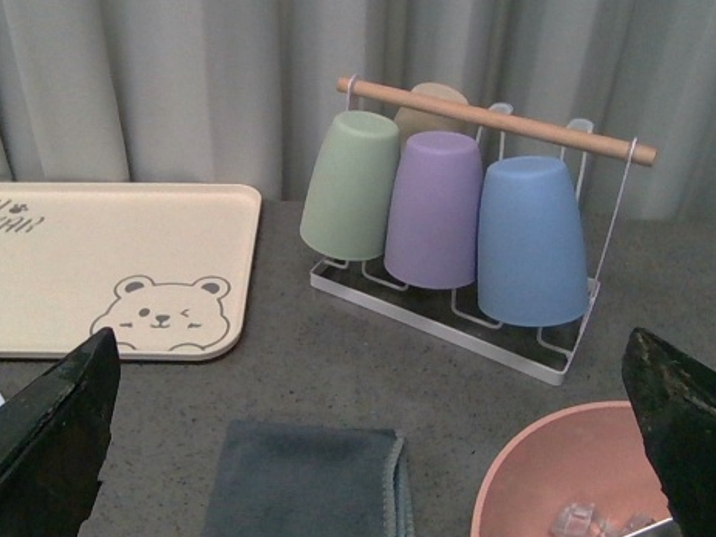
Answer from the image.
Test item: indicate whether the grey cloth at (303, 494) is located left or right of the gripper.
Left

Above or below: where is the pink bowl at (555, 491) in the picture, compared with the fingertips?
Below

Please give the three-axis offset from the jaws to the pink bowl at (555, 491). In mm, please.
Right by 122 mm / down by 221 mm / forward by 128 mm

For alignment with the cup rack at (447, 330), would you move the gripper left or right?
Right

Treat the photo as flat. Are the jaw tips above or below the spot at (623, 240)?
Below

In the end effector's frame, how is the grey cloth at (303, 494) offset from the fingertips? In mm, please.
Left by 11 mm / down by 271 mm / forward by 161 mm

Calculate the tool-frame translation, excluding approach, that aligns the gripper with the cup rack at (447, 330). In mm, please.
Right by 104 mm / down by 269 mm

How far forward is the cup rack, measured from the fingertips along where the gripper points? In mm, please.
~307 mm

